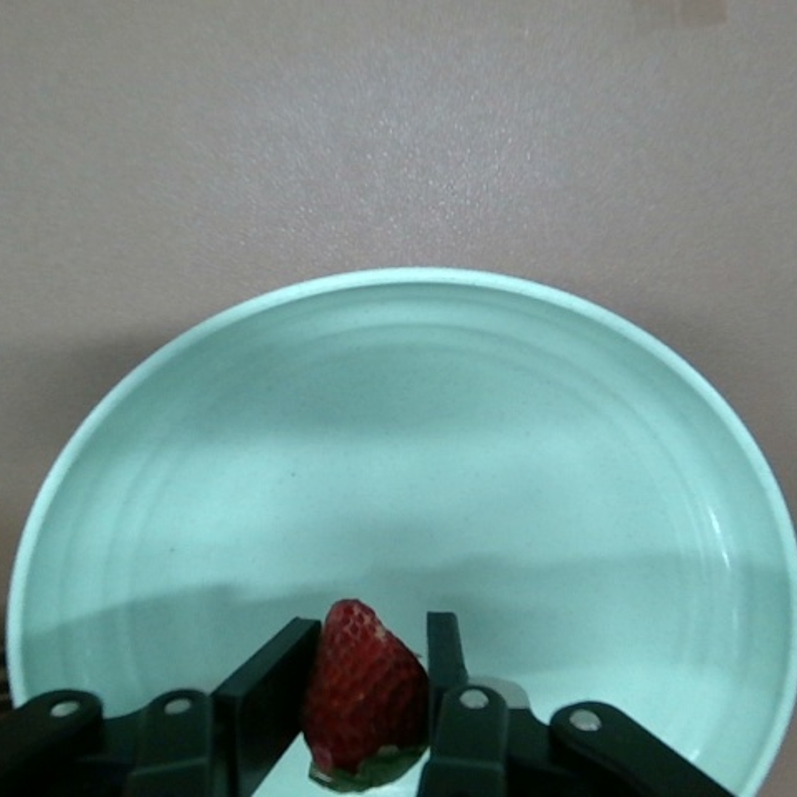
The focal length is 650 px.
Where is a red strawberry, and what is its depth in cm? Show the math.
Pixel: (364, 689)
Opposite edges: (365, 605), (365, 759)
Apparent span = 759 - 605 = 154 px
True span ~ 3.2 cm
Depth = focal length * true span / apparent span = 650 * 3.2 / 154 = 13.5 cm
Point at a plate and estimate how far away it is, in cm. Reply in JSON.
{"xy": [419, 434], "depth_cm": 16.6}
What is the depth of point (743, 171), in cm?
16.3
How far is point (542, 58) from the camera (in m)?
0.16
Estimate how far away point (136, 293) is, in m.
0.16
